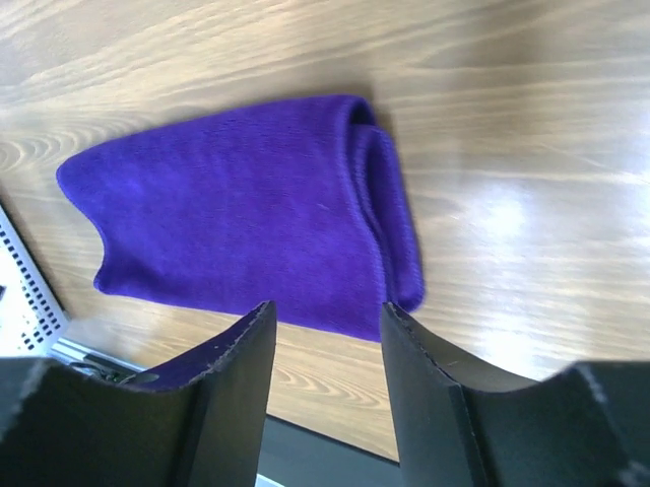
Q1. How much more distant from the viewpoint is the purple towel at column 239, row 213 than pixel column 568, row 75?
A1. Approximately 4.2 inches

Q2. How far does pixel column 412, row 433 lie from the point of view of this shot?
A2. Approximately 3.8 inches

Q3. Check if pixel column 272, row 230 is closer to camera than pixel column 343, row 107.
A3. No

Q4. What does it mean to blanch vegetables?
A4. Boil briefly, then chill in ice water.

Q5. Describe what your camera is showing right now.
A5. A folded purple cloth lies on a light wood-grain surface beyond two dark gripper fingers, with part of a white perforated object at the left edge.

Q6. distance camera pixel column 208, row 227
A6. Approximately 11.5 inches

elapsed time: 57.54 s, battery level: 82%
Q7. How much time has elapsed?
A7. 57.54 seconds have elapsed.

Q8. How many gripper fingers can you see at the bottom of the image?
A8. I can see two gripper fingers.

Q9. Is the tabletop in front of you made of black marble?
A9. No, the tabletop has a light brown wood-grain look.

